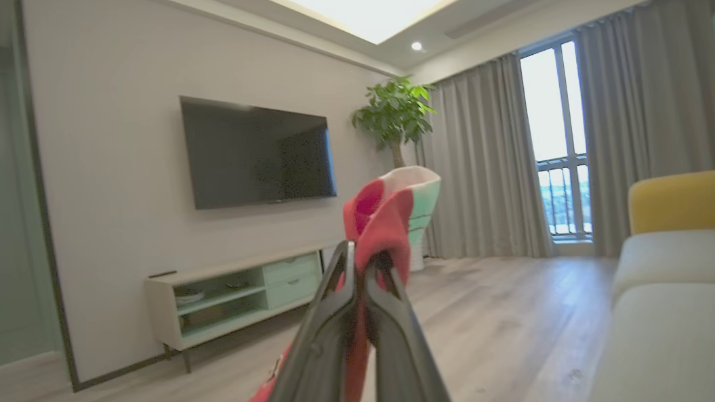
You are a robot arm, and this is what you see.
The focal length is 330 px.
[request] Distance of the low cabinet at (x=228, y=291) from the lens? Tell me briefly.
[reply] The low cabinet at (x=228, y=291) has a depth from the camera of 203.3 cm.
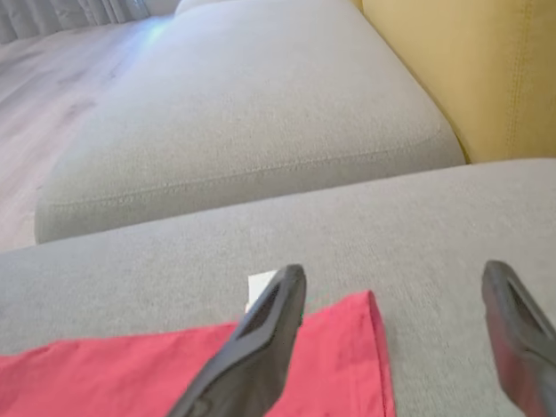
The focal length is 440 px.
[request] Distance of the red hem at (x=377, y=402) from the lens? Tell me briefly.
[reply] The red hem at (x=377, y=402) has a depth from the camera of 20.9 cm.
